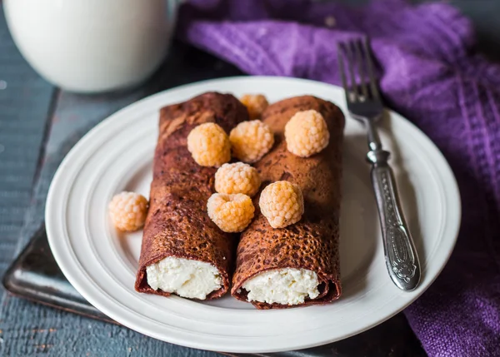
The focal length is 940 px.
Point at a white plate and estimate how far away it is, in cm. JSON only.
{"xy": [229, 316], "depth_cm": 45.1}
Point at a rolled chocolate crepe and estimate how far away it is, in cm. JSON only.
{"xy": [306, 239], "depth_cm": 45.1}
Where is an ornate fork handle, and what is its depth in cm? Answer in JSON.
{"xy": [393, 224], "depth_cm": 47.8}
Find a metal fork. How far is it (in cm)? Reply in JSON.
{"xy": [380, 166], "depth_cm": 51.6}
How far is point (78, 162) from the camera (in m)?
0.531
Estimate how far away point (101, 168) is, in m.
0.532
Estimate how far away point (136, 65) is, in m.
0.605
